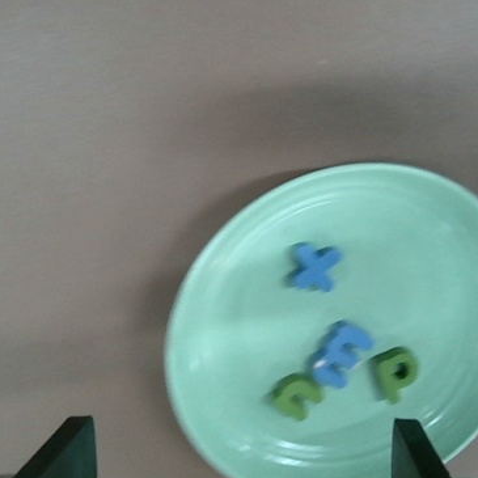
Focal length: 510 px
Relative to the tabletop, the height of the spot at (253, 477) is 2.4cm.
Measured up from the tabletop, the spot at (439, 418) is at 1.5cm.
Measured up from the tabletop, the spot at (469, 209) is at 2.5cm.
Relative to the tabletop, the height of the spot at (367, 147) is 0.0cm.
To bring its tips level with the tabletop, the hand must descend 12.3cm.
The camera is 26.1cm above the tabletop.
